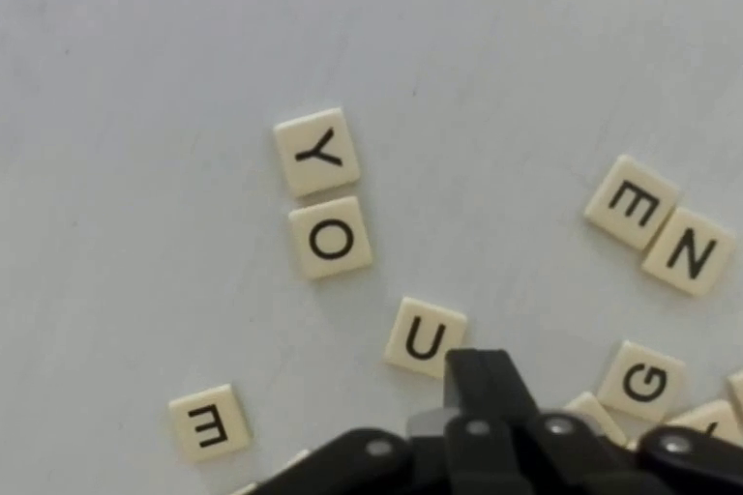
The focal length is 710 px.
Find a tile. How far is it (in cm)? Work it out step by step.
Position in the image: (313, 135)
Edge pixels: (306, 116), (327, 189)
Size in pixels = sqrt((327 - 306)^2 + (189 - 116)^2) = 76 px
Physical size: about 1.9 cm
Depth = focal length * physical size / size in pixels = 710 * 1.9 / 76 = 17.8 cm
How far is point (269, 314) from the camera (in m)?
0.193
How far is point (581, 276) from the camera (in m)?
0.190
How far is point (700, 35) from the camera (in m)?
0.178
